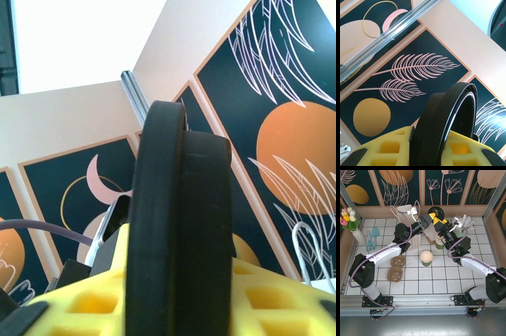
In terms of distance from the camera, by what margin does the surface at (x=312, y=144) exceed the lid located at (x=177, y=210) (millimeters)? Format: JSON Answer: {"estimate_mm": 440}
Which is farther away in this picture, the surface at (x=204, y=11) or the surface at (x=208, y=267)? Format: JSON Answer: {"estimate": "surface at (x=204, y=11)"}
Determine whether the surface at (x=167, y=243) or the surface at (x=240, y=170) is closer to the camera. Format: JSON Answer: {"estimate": "surface at (x=167, y=243)"}
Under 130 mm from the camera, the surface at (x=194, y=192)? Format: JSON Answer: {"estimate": true}
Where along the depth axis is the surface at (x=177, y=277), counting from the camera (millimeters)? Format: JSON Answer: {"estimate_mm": 61}
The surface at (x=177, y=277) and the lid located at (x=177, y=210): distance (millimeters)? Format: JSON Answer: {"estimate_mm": 15}
